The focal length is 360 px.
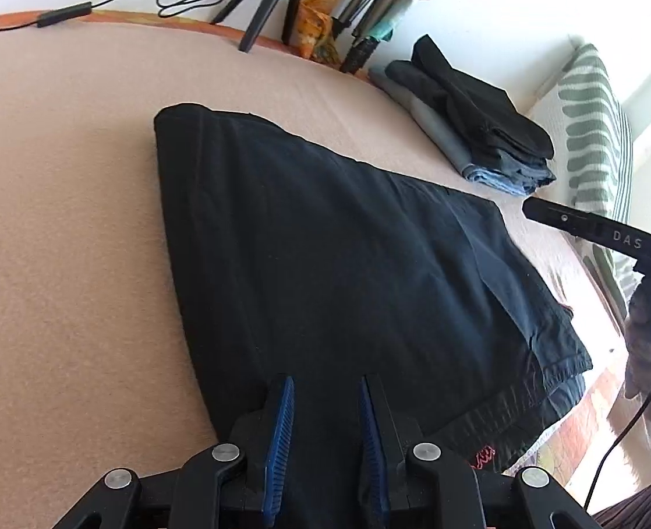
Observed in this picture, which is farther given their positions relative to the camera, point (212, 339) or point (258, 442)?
point (212, 339)

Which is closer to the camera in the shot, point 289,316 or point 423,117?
point 289,316

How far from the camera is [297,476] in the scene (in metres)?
0.113

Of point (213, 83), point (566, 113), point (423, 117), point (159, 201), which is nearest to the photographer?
point (159, 201)

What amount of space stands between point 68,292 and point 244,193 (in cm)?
10.0

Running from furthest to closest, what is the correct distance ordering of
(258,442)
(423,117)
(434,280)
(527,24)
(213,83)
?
(527,24) → (423,117) → (213,83) → (434,280) → (258,442)

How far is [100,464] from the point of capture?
92mm

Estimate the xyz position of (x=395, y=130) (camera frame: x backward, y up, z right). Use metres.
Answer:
(-0.434, 0.173, 0.088)

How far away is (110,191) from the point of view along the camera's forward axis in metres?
0.169

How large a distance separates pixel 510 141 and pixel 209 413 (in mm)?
489

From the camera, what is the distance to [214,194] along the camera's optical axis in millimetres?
171

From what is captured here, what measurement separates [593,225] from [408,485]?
0.219m

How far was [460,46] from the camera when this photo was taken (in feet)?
1.920

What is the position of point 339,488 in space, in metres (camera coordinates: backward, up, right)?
(-0.117, -0.084, 0.005)

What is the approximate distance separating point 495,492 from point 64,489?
0.429 feet

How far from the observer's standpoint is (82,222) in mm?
149

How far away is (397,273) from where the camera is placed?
0.671 ft

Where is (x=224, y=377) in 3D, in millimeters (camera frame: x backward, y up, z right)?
(-127, -42, -38)

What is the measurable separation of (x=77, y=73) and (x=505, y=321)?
395 millimetres

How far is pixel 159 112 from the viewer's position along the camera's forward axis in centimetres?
19.3

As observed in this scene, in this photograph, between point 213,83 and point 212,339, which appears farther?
point 213,83

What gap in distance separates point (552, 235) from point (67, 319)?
69.5cm

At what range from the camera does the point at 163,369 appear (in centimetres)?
12.8
